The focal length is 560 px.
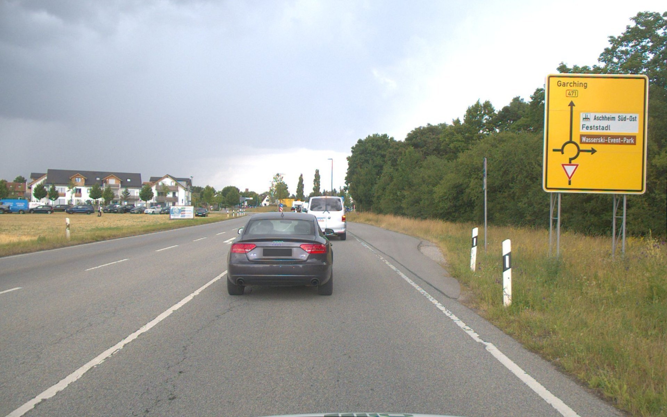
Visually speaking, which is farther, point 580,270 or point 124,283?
point 580,270

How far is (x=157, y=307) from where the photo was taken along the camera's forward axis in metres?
8.52

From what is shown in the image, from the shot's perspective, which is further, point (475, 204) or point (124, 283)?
point (475, 204)

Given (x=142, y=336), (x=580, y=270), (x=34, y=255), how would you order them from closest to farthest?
(x=142, y=336) → (x=580, y=270) → (x=34, y=255)

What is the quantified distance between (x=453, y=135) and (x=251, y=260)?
187ft

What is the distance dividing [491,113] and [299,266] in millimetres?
55833

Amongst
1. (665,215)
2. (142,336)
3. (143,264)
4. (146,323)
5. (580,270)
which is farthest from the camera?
(665,215)

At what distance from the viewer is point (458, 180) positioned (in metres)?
39.6

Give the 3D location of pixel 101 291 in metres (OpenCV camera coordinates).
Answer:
(-4.31, 1.49, 10.20)

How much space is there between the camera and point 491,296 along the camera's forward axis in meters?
9.06

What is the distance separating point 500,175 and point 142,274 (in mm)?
25461

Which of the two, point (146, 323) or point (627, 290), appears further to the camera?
point (627, 290)

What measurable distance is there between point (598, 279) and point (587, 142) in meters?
4.31

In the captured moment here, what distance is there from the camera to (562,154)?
14473 millimetres

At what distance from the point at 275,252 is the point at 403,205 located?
48.4m

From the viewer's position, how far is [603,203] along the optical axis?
2482 cm

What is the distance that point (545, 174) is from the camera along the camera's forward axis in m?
14.5

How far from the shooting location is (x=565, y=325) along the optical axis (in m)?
7.10

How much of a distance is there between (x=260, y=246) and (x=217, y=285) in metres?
2.34

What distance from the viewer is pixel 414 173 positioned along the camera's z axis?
5868 cm

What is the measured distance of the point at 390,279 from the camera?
11.8m

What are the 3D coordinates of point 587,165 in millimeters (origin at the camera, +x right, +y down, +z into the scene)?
(6416, -965, 14481)

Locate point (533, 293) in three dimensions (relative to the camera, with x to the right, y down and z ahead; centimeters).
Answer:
(302, 131, 870)
